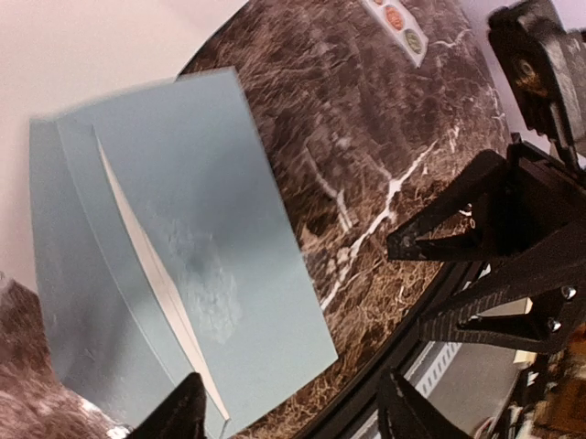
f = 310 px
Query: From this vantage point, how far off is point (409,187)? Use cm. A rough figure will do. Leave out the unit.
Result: 28
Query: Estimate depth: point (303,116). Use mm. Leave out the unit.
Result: 211
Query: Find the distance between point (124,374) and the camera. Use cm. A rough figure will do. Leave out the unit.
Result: 14
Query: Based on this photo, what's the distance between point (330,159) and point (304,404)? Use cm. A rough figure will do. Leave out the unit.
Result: 18
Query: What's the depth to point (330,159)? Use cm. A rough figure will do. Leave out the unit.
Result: 22
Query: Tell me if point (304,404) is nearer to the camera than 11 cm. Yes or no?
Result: No
